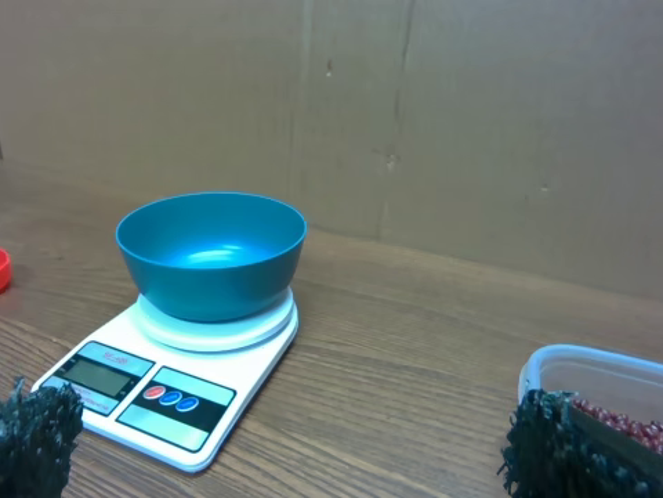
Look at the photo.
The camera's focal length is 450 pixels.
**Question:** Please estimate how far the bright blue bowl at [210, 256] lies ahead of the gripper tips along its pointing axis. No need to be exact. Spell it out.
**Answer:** thirty-five centimetres

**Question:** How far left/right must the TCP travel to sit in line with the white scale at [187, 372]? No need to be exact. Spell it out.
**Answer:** nine centimetres to the left

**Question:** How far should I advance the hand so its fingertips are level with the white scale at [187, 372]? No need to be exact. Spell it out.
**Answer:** twenty centimetres

